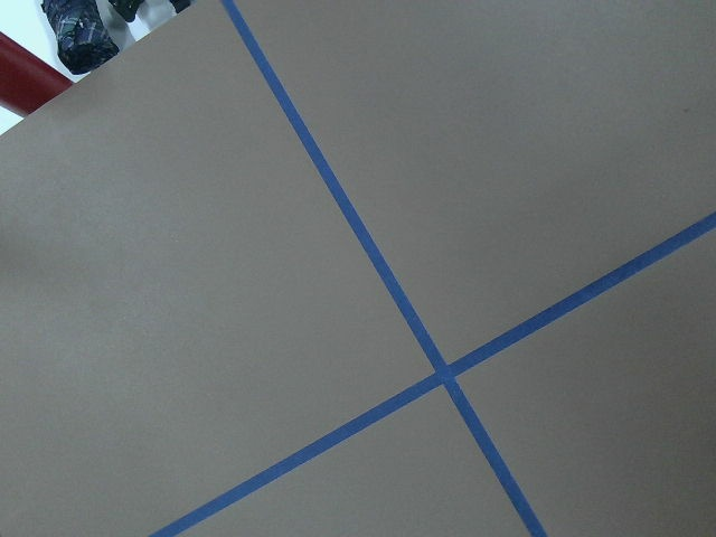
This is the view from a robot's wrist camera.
direct distance the spot at pixel (68, 433)–the spot at pixel (561, 99) (m):
0.494
line length the spot at pixel (656, 506) to the spot at pixel (148, 209) (m):
0.461
sensor-to-spot at pixel (68, 433) distance (m):
0.446
depth at the spot at pixel (561, 99) (m):
0.409
depth at the spot at pixel (148, 209) (m):
0.460
dist the spot at pixel (442, 307) to the spot at pixel (688, 50) (m):
0.273
camera range to the spot at pixel (442, 307) (m):
0.404
